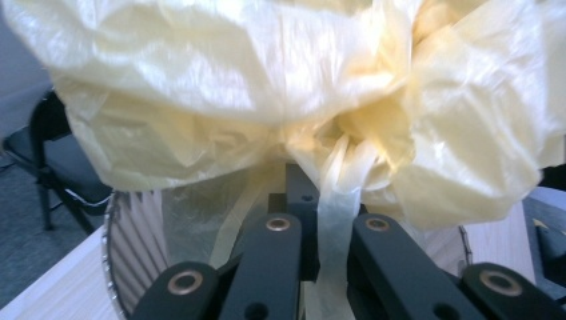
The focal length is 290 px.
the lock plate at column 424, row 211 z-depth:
Not in view.
